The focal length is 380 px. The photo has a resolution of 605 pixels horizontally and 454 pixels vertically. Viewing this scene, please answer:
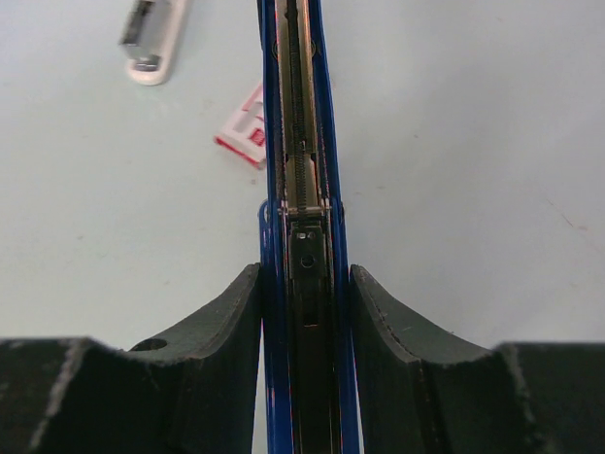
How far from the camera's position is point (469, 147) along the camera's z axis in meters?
0.251

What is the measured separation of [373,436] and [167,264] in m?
0.188

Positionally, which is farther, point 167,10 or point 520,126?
point 167,10

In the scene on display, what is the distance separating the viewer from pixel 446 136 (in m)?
0.255

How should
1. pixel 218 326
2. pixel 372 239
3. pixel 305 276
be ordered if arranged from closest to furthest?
1. pixel 218 326
2. pixel 305 276
3. pixel 372 239

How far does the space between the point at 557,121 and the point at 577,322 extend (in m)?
0.133

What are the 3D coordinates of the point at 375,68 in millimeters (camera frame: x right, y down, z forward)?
(52, -114, 272)

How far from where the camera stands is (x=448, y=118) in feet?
0.847

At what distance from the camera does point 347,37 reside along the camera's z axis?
0.922 ft

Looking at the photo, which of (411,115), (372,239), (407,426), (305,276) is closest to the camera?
(407,426)

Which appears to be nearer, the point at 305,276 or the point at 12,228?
the point at 305,276

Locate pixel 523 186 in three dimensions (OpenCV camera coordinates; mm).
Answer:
(143, -26, 241)

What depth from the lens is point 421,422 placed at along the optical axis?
5.8 cm

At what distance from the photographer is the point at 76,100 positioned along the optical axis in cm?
28.6

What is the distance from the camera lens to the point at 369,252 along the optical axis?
23.8 cm

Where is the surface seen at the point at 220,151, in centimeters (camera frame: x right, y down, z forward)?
(-5.7, -5.3, 26.6)

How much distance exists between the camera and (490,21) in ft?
0.905

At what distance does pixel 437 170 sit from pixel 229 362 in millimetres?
210

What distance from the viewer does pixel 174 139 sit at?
0.889ft

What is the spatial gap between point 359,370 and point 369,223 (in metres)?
0.137

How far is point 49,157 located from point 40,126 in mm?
27

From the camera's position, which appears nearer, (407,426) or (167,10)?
(407,426)

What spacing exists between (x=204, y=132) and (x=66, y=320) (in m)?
0.153
